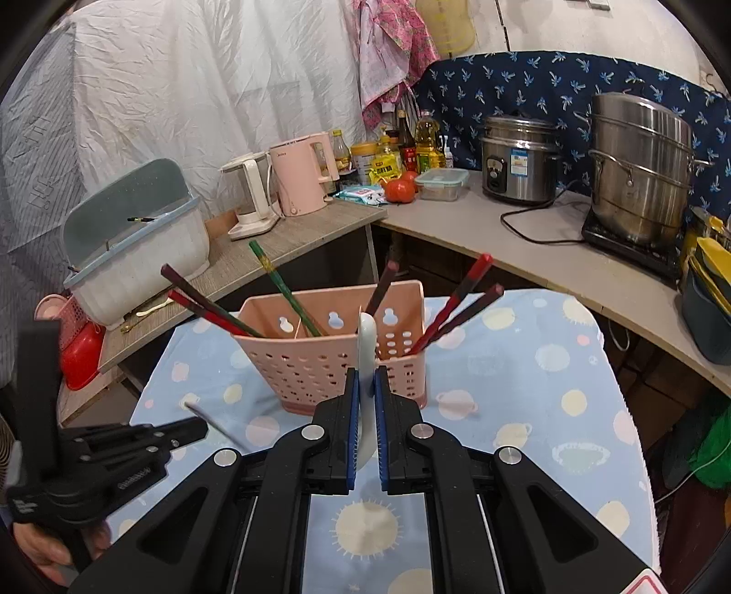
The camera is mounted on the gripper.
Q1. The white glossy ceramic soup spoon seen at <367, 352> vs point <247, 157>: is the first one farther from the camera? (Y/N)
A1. N

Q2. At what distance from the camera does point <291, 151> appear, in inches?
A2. 27.0

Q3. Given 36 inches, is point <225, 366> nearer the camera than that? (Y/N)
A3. Y

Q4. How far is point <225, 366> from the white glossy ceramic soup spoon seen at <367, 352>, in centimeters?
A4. 38.9

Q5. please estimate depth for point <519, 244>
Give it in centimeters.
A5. 53.7

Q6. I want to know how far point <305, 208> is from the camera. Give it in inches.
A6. 31.3

